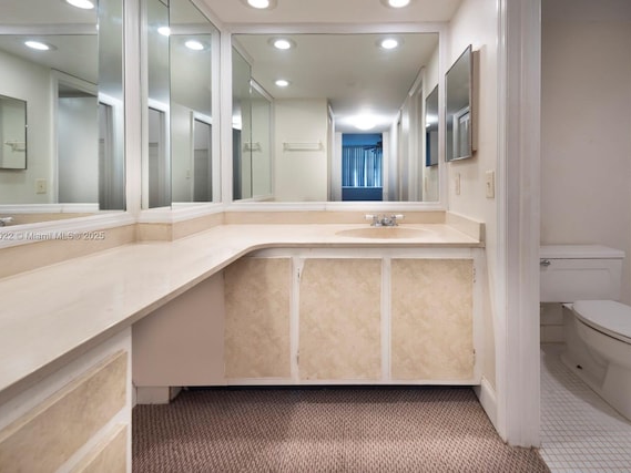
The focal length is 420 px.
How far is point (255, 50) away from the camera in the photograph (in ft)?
8.52

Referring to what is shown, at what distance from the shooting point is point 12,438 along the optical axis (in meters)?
0.63

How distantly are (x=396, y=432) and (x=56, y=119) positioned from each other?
1731 mm

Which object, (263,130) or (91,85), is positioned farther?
(263,130)

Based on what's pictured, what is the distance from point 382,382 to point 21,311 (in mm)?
1541

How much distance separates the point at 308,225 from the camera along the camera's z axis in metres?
2.62

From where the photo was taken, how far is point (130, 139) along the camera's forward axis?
1875 mm

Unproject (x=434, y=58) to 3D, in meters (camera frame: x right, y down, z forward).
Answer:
(0.72, -1.08, 2.55)

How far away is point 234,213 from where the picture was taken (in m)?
2.65

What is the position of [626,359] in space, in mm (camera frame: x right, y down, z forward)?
(1328, 527, 1804)

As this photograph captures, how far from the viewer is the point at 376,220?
8.26 ft

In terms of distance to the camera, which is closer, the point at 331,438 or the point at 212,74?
the point at 331,438

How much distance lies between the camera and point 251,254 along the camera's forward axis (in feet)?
6.46

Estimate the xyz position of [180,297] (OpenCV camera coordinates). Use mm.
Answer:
(-611, 276, 1914)

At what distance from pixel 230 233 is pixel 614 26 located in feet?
8.71

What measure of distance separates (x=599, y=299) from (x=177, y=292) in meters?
2.43

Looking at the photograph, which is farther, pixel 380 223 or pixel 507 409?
pixel 380 223

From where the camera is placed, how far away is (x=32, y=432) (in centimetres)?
67

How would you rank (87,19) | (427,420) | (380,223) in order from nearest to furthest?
(87,19) → (427,420) → (380,223)

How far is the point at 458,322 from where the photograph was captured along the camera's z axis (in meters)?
1.95

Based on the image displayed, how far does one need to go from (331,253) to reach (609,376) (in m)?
1.42

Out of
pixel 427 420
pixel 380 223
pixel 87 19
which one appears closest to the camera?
pixel 87 19

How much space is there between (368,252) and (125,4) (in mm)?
1535
